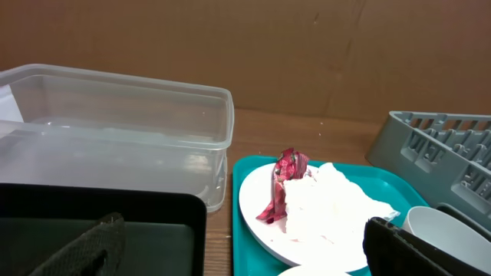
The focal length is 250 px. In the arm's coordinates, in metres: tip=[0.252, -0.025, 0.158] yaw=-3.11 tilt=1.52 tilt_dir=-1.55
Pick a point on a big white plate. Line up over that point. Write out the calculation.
Big white plate: pixel (343, 257)
Where the gripper would land: below the picture
Offset right in the picture ≈ 0.142 m
Offset up in the picture ≈ 0.115 m
Picture right, in the arm's axes = (cos(yaw), sin(yaw)) = (cos(-3.11), sin(-3.11)) = (-1.000, -0.032)
Picture up, in the arm's axes = (-sin(yaw), cos(yaw)) = (0.032, -1.000)
Move = offset right × picture right + offset up × picture up = 0.142 × (-1.000, -0.032) + 0.115 × (0.032, -1.000) = (-0.138, -0.120) m
Goal = tip + move = (0.252, -0.025) + (-0.138, -0.120) = (0.114, -0.145) m
Distance to move = √((-0.138)² + (-0.120)²) = 0.183 m
Lined up already (within 0.02 m)? 0.183 ≥ 0.02, so no
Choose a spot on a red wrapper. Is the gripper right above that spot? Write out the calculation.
Red wrapper: pixel (290, 168)
Where the gripper would land: below the picture
Offset right in the picture ≈ 0.088 m
Offset up in the picture ≈ 0.232 m
Picture right, in the arm's axes = (cos(yaw), sin(yaw)) = (cos(-3.11), sin(-3.11)) = (-1.000, -0.032)
Picture up, in the arm's axes = (-sin(yaw), cos(yaw)) = (0.032, -1.000)
Move = offset right × picture right + offset up × picture up = 0.088 × (-1.000, -0.032) + 0.232 × (0.032, -1.000) = (-0.081, -0.235) m
Goal = tip + move = (0.252, -0.025) + (-0.081, -0.235) = (0.171, -0.260) m
Distance to move = √((-0.081)² + (-0.235)²) = 0.249 m
Lined up (within 0.02 m)? 0.249 ≥ 0.02, so no
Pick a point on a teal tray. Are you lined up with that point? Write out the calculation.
Teal tray: pixel (386, 188)
Where the gripper would land: below the picture
Offset right in the picture ≈ 0.271 m
Offset up in the picture ≈ 0.262 m
Picture right, in the arm's axes = (cos(yaw), sin(yaw)) = (cos(-3.11), sin(-3.11)) = (-1.000, -0.032)
Picture up, in the arm's axes = (-sin(yaw), cos(yaw)) = (0.032, -1.000)
Move = offset right × picture right + offset up × picture up = 0.271 × (-1.000, -0.032) + 0.262 × (0.032, -1.000) = (-0.263, -0.271) m
Goal = tip + move = (0.252, -0.025) + (-0.263, -0.271) = (-0.011, -0.296) m
Distance to move = √((-0.263)² + (-0.271)²) = 0.378 m
Lined up (within 0.02 m)? 0.378 ≥ 0.02, so no
